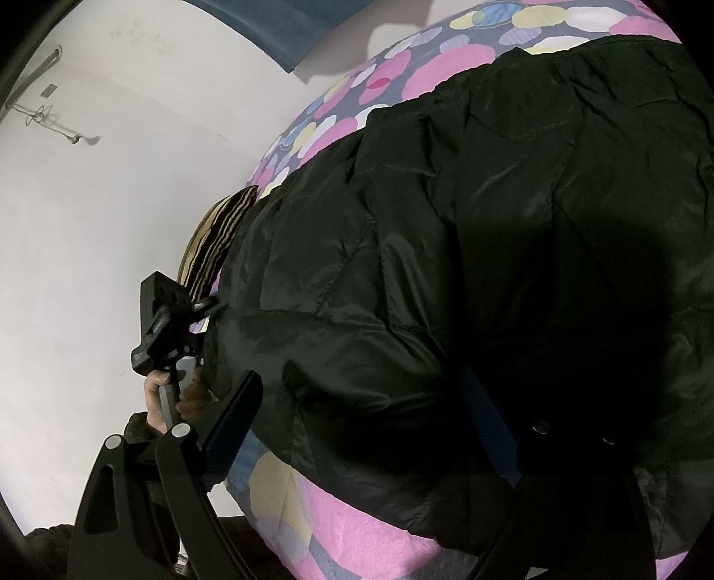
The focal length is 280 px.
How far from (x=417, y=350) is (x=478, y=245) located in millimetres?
53

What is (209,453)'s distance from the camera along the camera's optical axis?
61 mm

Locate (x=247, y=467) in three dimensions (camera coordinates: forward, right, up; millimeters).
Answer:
(226, -117, -173)

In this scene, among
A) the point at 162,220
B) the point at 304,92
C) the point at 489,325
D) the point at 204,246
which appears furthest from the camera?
the point at 162,220

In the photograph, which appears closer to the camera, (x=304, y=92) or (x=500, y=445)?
(x=500, y=445)

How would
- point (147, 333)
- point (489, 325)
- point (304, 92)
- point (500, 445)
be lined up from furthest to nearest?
point (304, 92) > point (147, 333) > point (489, 325) > point (500, 445)

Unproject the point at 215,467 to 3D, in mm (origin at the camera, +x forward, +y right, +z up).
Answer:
(62, -44, -50)

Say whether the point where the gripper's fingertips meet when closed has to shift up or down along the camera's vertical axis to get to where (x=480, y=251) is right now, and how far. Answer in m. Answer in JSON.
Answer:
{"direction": "up", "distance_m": 0.058}

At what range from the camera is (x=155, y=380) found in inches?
8.86

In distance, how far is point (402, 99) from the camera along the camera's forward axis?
30.5cm

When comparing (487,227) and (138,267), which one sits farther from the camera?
(138,267)

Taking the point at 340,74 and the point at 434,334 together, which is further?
the point at 340,74

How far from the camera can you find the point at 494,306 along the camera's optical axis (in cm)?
10.4

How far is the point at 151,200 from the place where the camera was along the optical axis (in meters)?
0.813

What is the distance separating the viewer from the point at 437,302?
109mm

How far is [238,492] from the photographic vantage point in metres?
0.234

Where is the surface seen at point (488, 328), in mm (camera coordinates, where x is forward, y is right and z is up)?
(106, 53, -12)

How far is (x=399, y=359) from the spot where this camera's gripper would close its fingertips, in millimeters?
30

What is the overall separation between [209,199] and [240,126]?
34.9cm

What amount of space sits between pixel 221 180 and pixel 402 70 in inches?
38.52

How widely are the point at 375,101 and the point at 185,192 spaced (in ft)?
3.125

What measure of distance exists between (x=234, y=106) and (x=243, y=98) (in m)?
0.063

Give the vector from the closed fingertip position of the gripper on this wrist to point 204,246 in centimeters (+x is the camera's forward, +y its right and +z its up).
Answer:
(48.7, -40.8, 17.7)

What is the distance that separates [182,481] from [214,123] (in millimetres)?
1337

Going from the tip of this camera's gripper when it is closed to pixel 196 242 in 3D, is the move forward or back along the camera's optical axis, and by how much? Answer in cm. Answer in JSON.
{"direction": "forward", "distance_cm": 51.1}

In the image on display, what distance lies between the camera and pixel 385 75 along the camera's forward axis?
0.378m

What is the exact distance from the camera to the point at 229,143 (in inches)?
40.14
